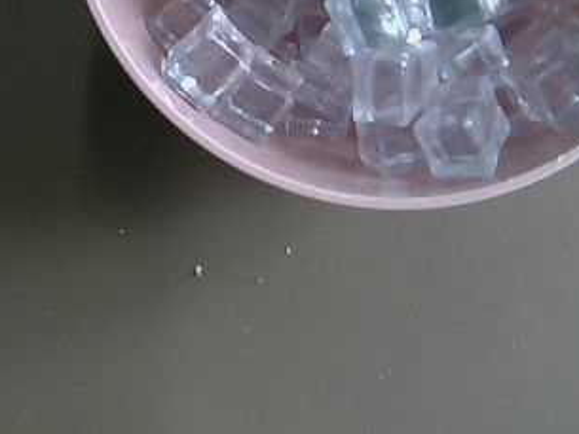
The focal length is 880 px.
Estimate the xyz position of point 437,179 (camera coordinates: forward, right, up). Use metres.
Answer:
(0.285, 0.047, 0.012)

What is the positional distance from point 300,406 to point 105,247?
0.336 feet

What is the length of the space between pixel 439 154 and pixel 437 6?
4.7 cm

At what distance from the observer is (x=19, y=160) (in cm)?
35.3

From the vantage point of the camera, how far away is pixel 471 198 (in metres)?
0.265

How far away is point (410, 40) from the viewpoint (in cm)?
28.0

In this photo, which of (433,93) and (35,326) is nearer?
(433,93)

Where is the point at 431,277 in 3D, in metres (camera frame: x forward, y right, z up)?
(0.364, 0.057, -0.024)

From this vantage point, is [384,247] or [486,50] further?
[384,247]

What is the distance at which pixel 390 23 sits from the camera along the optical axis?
0.276 meters

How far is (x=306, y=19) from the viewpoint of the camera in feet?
0.991

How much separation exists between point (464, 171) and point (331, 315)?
0.107m

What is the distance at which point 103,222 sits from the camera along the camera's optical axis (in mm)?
356

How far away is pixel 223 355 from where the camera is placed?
36.1cm

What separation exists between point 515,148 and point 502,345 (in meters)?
0.112

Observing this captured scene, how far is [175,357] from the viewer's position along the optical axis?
0.360 m

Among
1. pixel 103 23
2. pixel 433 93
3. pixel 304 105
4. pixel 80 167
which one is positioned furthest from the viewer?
pixel 80 167

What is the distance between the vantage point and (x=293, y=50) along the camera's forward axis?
1.004 feet

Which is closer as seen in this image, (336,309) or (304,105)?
(304,105)

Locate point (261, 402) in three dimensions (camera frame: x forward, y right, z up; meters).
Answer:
(0.362, -0.012, -0.075)

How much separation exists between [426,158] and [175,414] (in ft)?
0.505

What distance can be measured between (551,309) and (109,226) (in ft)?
0.597

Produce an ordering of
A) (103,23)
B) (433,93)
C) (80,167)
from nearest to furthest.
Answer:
1. (103,23)
2. (433,93)
3. (80,167)
